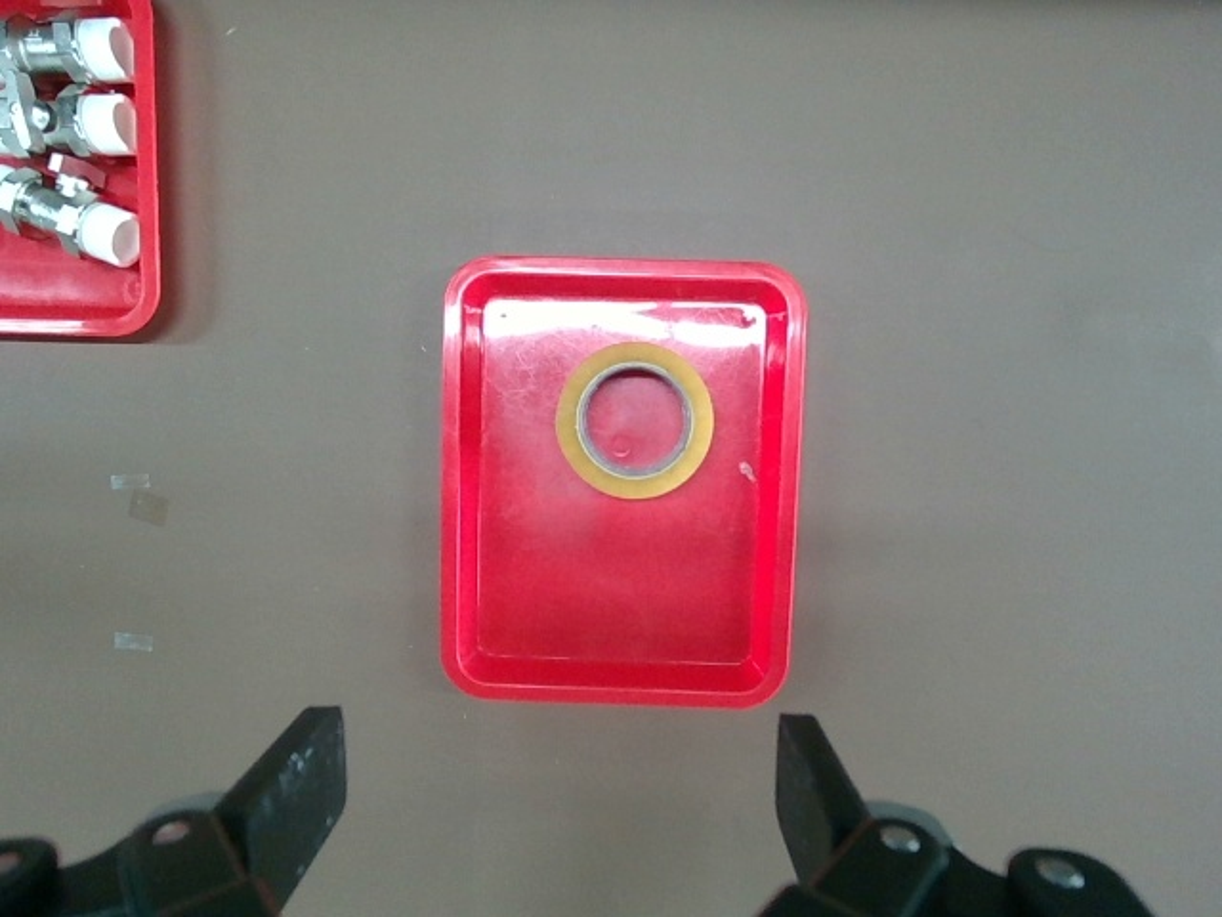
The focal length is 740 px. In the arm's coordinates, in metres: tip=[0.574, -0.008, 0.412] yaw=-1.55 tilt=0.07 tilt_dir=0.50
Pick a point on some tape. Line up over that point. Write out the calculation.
Tape: pixel (621, 482)
Going straight down, the gripper lands at: (614, 509)
Gap right in the picture ≈ 0.006 m
Gap up in the picture ≈ 0.026 m
Picture right, in the arm's axes = (cos(yaw), sin(yaw)) = (cos(-1.55), sin(-1.55)) = (0.021, -1.000)
Picture up, in the arm's axes = (-sin(yaw), cos(yaw)) = (1.000, 0.021)
Move = gap right × picture right + gap up × picture up = 0.006 × (0.021, -1.000) + 0.026 × (1.000, 0.021) = (0.026, -0.005) m
Goal = tip + move = (0.574, -0.008) + (0.026, -0.005) = (0.600, -0.013) m
Length of the move = √(0.026² + (-0.005)²) = 0.026 m
Lined up to begin with (within 0.02 m)? 0.026 ≥ 0.02, so no
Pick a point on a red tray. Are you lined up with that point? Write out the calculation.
Red tray: pixel (631, 583)
Going straight down, the gripper lands at: (614, 509)
Gap right in the picture ≈ 0.012 m
Gap up in the picture ≈ -0.059 m
Picture right, in the arm's axes = (cos(yaw), sin(yaw)) = (cos(-1.55), sin(-1.55)) = (0.021, -1.000)
Picture up, in the arm's axes = (-sin(yaw), cos(yaw)) = (1.000, 0.021)
Move = gap right × picture right + gap up × picture up = 0.012 × (0.021, -1.000) + (-0.059) × (1.000, 0.021) = (-0.059, -0.013) m
Goal = tip + move = (0.574, -0.008) + (-0.059, -0.013) = (0.515, -0.021) m
Length of the move = √((-0.059)² + (-0.013)²) = 0.060 m
Lined up (within 0.02 m)? 0.060 ≥ 0.02, so no
